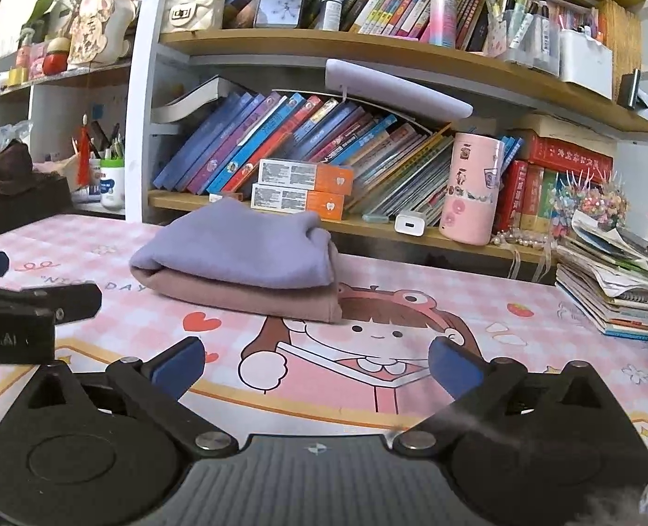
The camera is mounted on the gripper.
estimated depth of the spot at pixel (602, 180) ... 0.484 metres
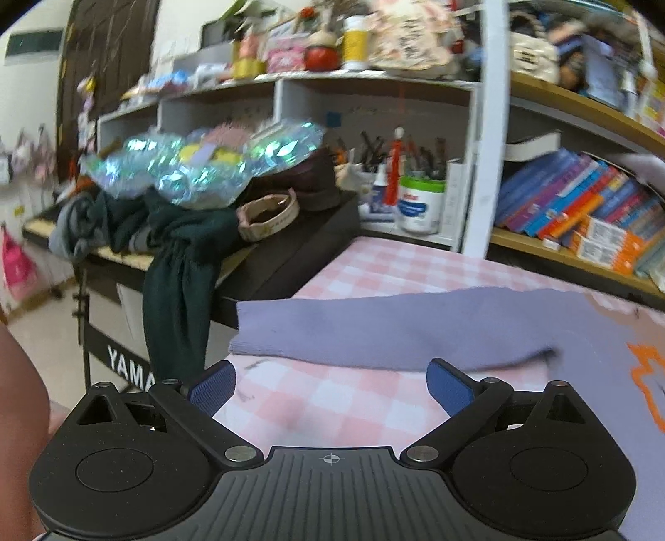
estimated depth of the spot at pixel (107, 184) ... 0.300 metres
